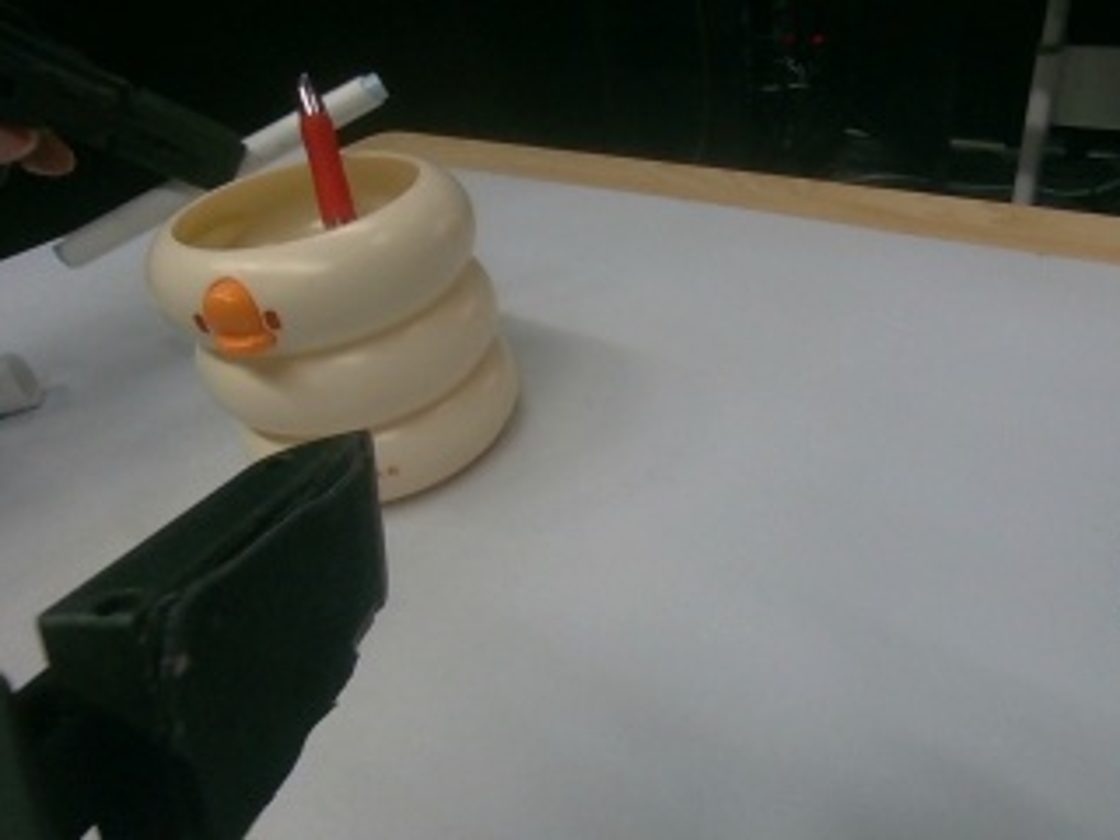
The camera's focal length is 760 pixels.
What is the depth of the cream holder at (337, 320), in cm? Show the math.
True span: about 9.6 cm
Edges: (200, 372), (493, 289)
Span in the image = sqrt((493 - 200)^2 + (372 - 289)^2) = 305 px
Distance from the camera = focal length * true span / span in the image = 760 * 9.6 / 305 = 23.9 cm
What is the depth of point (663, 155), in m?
1.625
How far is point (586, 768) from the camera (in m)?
0.189
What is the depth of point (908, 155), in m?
1.832
